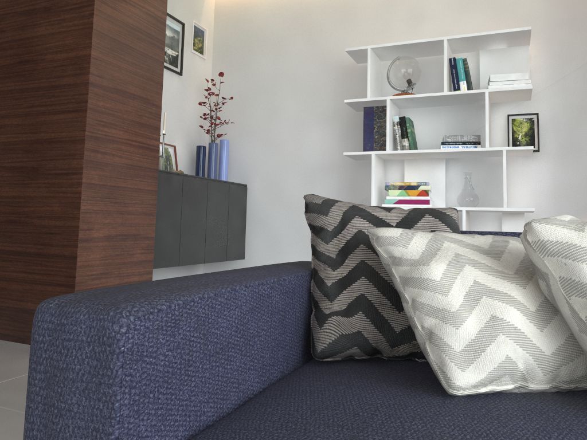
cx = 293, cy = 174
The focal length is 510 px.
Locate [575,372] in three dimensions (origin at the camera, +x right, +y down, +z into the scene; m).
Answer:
(0.51, 0.35, 0.91)

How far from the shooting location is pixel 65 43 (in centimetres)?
255

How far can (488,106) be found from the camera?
3.05 meters

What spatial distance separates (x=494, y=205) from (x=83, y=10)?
266cm

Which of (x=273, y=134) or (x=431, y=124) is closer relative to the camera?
(x=431, y=124)

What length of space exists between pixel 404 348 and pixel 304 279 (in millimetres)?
267

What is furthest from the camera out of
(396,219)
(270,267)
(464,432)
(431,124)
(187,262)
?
(431,124)

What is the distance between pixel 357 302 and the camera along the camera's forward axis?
3.70ft

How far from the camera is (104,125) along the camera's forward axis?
8.34ft

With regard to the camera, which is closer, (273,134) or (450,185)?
(450,185)

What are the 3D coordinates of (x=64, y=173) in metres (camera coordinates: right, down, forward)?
(-1.11, -0.01, 2.46)

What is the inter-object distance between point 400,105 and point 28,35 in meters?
2.28

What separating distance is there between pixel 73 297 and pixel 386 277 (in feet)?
2.25

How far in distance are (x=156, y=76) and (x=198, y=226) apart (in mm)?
1020

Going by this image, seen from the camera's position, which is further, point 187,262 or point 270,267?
point 187,262

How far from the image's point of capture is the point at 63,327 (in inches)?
26.3

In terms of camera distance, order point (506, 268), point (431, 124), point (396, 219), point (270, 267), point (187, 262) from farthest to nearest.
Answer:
point (431, 124), point (187, 262), point (396, 219), point (270, 267), point (506, 268)

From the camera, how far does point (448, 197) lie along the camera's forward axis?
11.1 ft

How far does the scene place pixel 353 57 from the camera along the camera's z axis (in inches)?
141

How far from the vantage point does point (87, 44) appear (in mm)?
2487

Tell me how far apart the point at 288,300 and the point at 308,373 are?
153 millimetres

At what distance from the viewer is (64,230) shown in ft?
7.95

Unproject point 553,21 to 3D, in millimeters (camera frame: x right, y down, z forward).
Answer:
(1662, -981, 3236)
